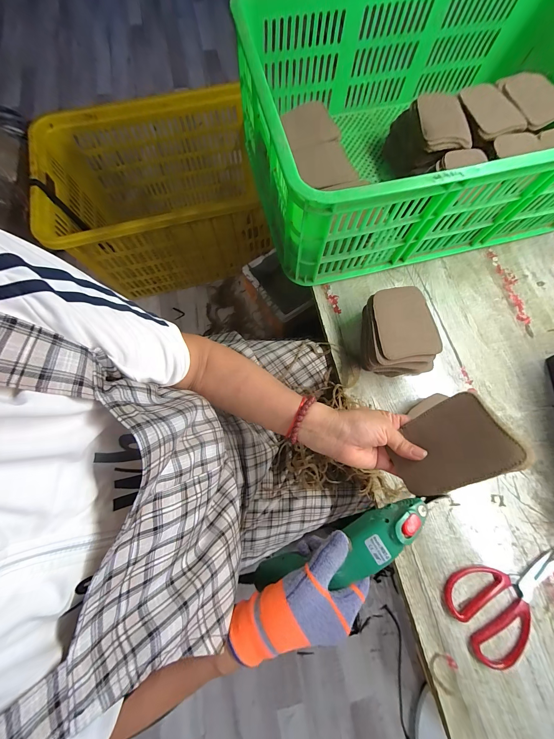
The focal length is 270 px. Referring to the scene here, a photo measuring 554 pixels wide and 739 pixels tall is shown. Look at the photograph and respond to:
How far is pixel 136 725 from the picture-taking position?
0.26 m

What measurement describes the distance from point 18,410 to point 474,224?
0.64m

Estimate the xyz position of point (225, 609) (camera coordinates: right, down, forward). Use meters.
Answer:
(-0.049, 0.225, 0.250)

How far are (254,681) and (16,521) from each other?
1040 mm

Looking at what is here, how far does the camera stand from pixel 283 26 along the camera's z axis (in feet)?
1.55

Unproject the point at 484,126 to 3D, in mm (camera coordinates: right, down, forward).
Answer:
(377, -442, 483)

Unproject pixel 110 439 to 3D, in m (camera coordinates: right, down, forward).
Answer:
(-0.123, 0.051, 0.196)

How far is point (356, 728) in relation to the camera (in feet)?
2.49

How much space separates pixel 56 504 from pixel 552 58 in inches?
39.95

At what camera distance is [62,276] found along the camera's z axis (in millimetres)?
187

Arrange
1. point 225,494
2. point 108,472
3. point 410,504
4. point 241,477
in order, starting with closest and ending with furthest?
point 108,472
point 410,504
point 225,494
point 241,477

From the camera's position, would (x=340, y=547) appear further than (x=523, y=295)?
No

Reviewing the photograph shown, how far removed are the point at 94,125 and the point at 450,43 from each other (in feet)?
3.59

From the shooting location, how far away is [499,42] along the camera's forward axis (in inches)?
22.46

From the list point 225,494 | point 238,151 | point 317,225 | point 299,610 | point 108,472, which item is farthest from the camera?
point 238,151

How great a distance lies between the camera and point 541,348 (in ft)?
1.60

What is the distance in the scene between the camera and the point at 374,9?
47.8 centimetres

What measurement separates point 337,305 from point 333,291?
0.03 m

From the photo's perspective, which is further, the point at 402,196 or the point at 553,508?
the point at 553,508

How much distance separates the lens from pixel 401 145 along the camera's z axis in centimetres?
57.8

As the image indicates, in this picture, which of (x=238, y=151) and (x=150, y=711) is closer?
(x=150, y=711)

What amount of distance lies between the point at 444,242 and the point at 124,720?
77.8cm

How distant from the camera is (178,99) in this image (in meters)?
0.93
